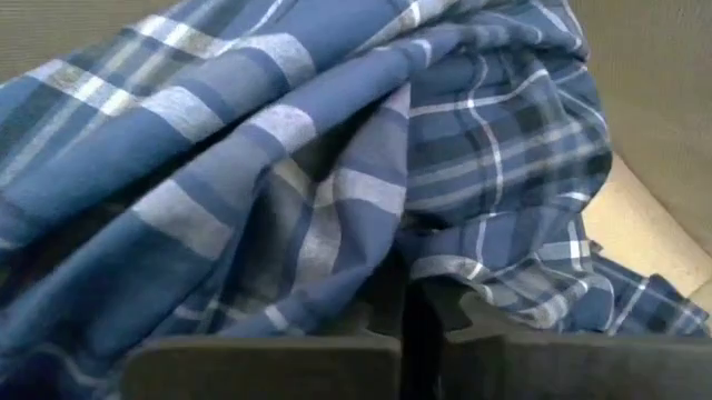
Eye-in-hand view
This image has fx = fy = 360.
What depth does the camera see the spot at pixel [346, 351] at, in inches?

1.4

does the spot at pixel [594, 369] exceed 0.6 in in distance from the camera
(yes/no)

yes

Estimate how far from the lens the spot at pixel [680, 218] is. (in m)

0.216

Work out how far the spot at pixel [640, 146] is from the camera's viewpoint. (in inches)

8.1

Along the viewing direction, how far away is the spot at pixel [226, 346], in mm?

34

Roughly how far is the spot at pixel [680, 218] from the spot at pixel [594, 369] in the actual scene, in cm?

25.0

